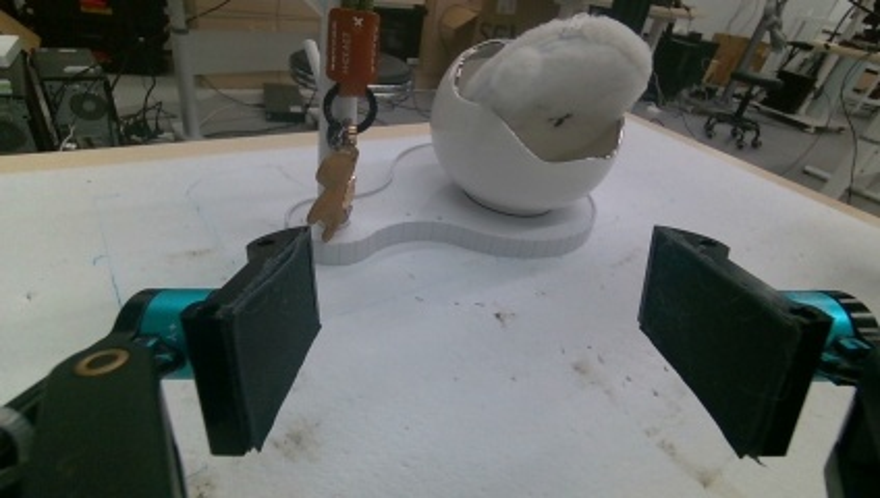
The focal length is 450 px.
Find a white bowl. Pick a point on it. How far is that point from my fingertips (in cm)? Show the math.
Where the fingertips would meet: pixel (481, 274), depth ~ 11.2 cm
White bowl: pixel (524, 185), depth ~ 29.2 cm
Ahead = object depth - fingertip depth = 29.2 - 11.2 = 18.0 cm
Right of the fingertips ~ 4.5 cm
Down from the fingertips ~ -4.7 cm
Straight-line distance = sqrt(ahead**2 + right**2 + down**2) = sqrt(18.0**2 + 4.5**2 + (-4.7)**2) = 19.1 cm
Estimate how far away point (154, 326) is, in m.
0.074
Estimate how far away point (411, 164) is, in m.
0.373
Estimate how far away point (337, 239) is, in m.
0.267
